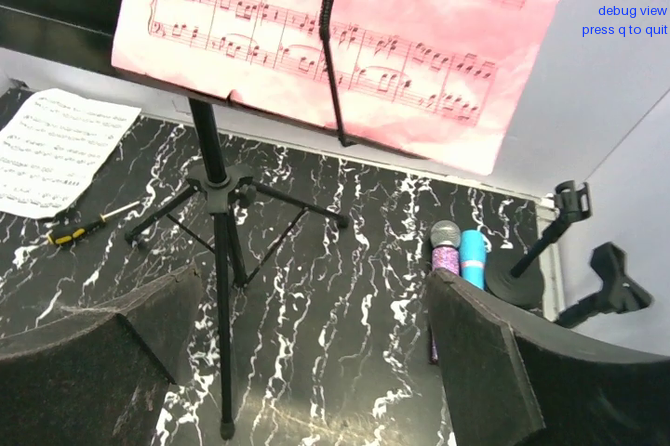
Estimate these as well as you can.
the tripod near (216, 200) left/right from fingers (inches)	4.2 left
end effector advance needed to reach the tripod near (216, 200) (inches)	8.0
